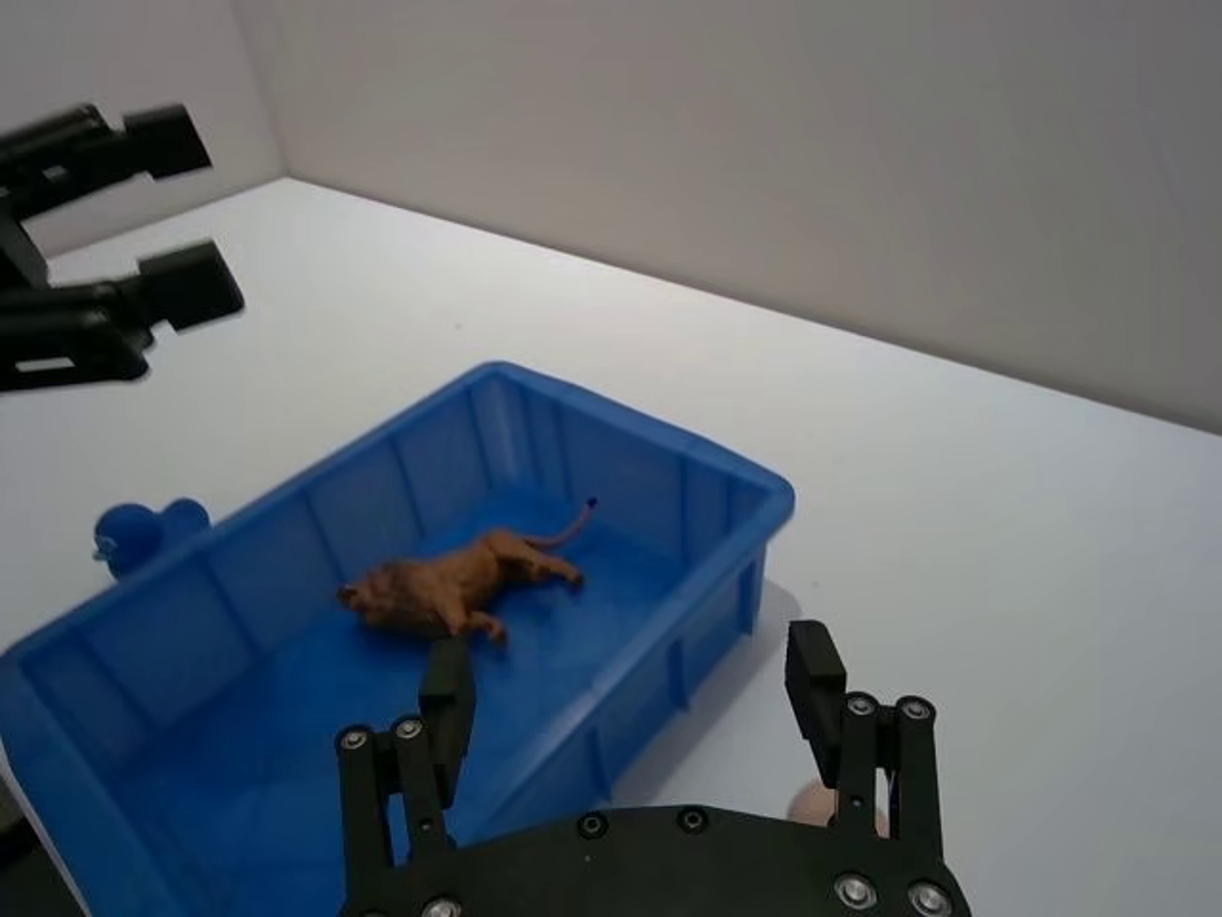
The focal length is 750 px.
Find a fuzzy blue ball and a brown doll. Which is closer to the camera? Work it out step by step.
Fuzzy blue ball: pixel (144, 530), depth ≈ 35.8 cm
Brown doll: pixel (461, 579), depth ≈ 32.5 cm
Depths: 32.5 < 35.8
Closer: brown doll
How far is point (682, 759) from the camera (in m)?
0.28
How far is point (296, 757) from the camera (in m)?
0.29
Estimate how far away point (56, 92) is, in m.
0.70
